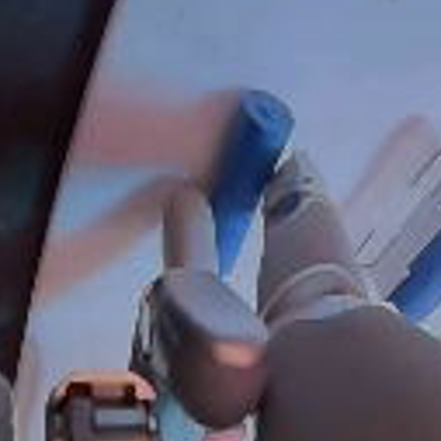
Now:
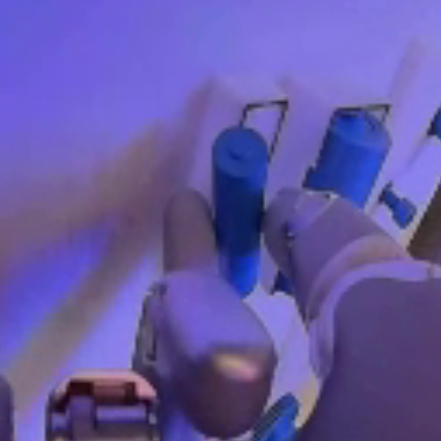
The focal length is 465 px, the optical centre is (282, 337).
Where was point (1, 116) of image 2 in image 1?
[313, 53]
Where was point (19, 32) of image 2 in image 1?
[352, 8]
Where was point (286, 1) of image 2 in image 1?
out of view
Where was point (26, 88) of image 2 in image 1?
[335, 46]
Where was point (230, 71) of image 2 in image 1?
[433, 117]
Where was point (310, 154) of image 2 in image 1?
out of view
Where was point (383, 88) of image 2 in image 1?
out of view
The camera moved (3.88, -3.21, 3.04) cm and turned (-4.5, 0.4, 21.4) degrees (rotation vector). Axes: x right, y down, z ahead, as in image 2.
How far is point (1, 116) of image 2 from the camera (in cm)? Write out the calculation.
Same point in image 1: (313, 53)
Lens distortion: too large to triangulate
Estimated depth ≈ 7.8 cm
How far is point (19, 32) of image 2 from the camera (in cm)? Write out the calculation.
Same point in image 1: (352, 8)
Lens distortion: too large to triangulate
Estimated depth ≈ 7.1 cm
